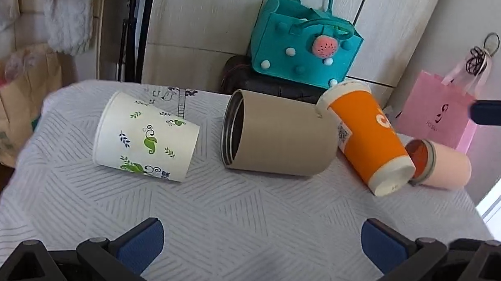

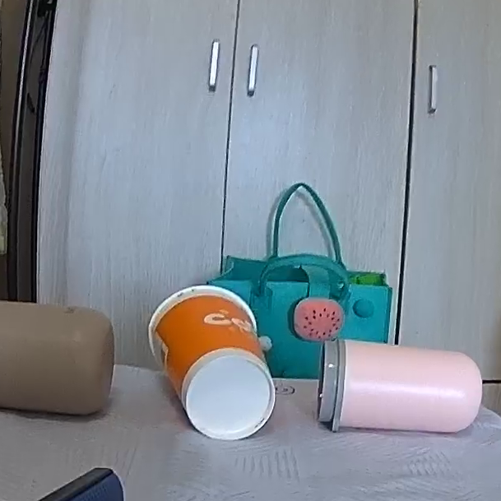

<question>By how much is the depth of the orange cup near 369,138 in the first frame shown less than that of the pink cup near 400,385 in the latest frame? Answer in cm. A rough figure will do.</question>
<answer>8 cm</answer>
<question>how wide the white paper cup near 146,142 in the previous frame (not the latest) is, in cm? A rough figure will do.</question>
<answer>6 cm</answer>
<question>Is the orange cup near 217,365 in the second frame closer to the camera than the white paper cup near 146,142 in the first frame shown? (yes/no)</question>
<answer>No</answer>
